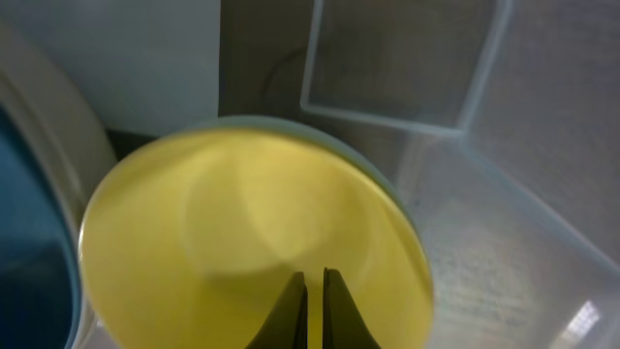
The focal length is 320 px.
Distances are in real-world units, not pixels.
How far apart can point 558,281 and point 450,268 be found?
58 mm

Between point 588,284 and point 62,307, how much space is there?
27.2 cm

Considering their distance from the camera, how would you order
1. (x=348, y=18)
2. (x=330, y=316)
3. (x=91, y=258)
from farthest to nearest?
1. (x=348, y=18)
2. (x=91, y=258)
3. (x=330, y=316)

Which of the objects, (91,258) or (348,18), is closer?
(91,258)

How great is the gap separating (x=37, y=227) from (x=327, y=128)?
158mm

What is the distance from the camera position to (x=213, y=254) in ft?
0.50

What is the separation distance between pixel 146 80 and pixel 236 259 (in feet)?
0.32

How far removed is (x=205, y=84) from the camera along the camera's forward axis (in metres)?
0.15

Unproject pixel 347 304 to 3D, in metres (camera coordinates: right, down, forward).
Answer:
(0.009, 0.031, 0.074)

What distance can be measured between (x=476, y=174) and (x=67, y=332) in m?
0.20

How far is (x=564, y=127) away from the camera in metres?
0.14

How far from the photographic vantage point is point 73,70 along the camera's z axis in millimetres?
154

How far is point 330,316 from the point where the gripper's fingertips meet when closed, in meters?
0.03

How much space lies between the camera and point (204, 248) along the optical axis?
15.2 centimetres

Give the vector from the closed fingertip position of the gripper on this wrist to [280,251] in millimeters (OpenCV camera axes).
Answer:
(-13, 3, 59)

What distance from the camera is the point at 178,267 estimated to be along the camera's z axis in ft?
0.48

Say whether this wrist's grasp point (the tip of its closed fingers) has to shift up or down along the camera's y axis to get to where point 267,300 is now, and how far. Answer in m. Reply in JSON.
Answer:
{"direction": "down", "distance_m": 0.028}

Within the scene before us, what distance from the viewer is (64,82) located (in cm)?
14.3

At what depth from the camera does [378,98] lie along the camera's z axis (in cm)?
14.5

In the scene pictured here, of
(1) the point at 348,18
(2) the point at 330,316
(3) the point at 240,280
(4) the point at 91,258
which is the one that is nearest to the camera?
(2) the point at 330,316

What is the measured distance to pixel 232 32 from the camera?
141 mm

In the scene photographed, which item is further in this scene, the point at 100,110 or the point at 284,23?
the point at 100,110

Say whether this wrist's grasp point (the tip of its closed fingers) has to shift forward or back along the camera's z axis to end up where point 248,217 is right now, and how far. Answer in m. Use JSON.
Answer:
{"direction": "forward", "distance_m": 0.054}

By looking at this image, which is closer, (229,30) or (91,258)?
(91,258)

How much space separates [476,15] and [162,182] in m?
0.15

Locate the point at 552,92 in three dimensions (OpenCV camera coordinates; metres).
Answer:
(0.108, -0.036, 0.137)

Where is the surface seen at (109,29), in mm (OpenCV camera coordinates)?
(-92, -67, 145)
